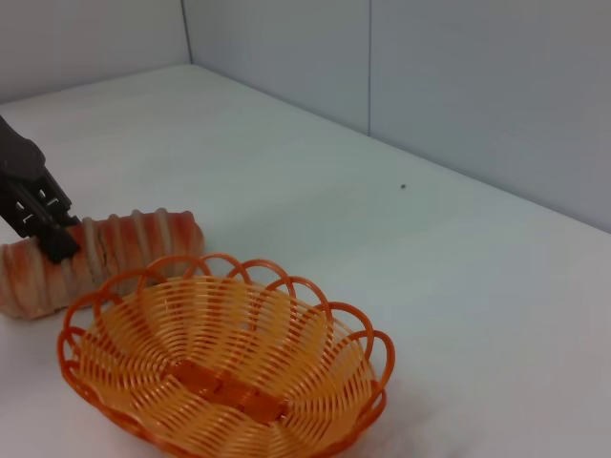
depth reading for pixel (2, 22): 0.760 meters
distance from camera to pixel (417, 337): 0.349 meters
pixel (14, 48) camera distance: 0.781 meters
